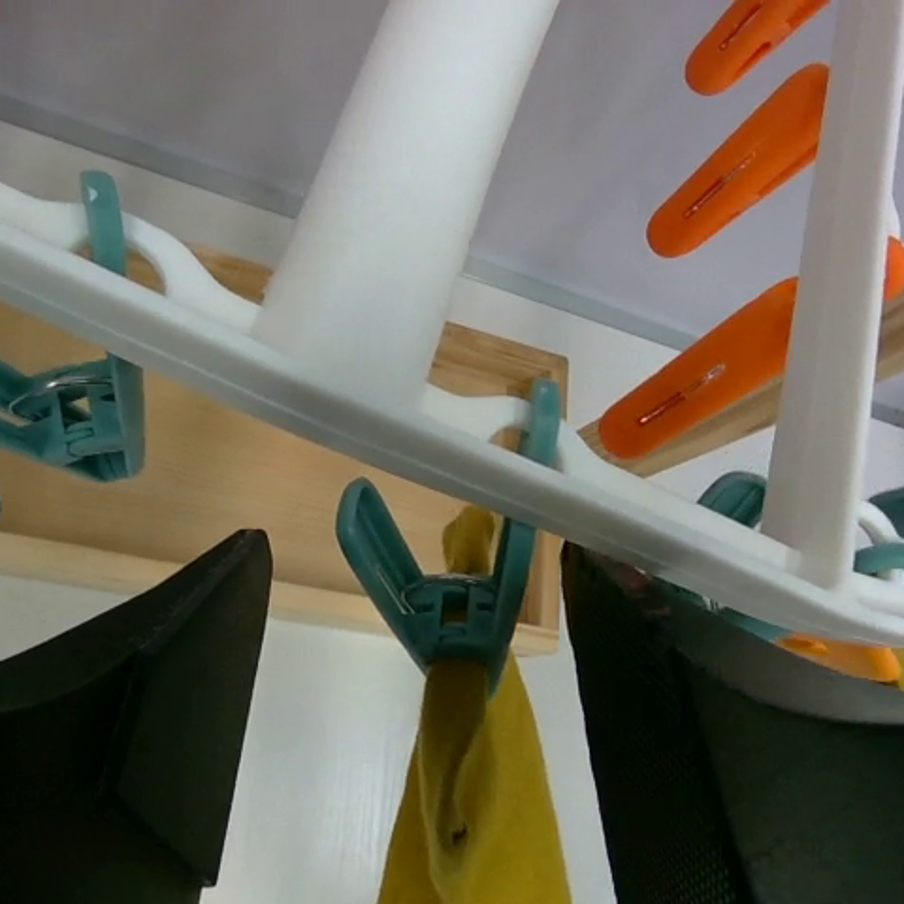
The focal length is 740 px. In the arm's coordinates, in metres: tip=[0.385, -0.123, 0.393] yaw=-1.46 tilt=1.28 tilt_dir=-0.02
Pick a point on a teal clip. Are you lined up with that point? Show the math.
Teal clip: pixel (437, 588)
Going straight down, the gripper lands at: (407, 547)
Gap right in the image ≈ 0.000 m
Gap up in the image ≈ -0.011 m
Image right, in the arm's axes = (cos(yaw), sin(yaw)) = (cos(-1.46), sin(-1.46)) = (0.111, -0.994)
Image up, in the arm's axes = (-sin(yaw), cos(yaw)) = (0.994, 0.111)
Move = gap right × image right + gap up × image up = 0.000 × (0.111, -0.994) + (-0.011) × (0.994, 0.111) = (-0.011, -0.001) m
Goal = tip + move = (0.385, -0.123) + (-0.011, -0.001) = (0.374, -0.124) m
Distance to move = √((-0.011)² + (-0.001)²) = 0.011 m
Lined up (within 0.02 m)? 0.011 < 0.02, so yes
